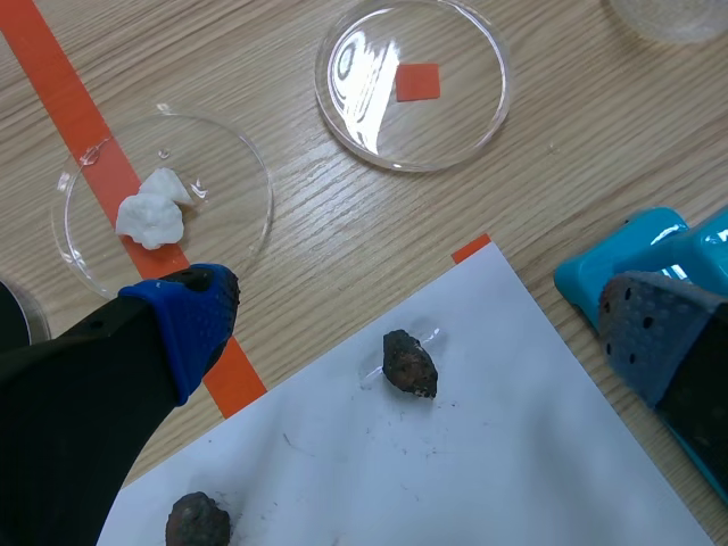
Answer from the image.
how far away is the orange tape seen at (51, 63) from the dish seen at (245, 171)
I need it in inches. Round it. ~4 in
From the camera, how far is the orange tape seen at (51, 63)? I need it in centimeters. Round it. The orange tape seen at (51, 63) sits about 21 cm away.
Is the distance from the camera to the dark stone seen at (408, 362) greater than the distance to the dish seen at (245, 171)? No
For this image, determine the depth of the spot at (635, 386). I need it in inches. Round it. It's 4 in away.
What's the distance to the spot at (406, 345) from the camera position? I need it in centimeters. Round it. Looks like 17 cm.
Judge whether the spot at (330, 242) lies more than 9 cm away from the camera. Yes
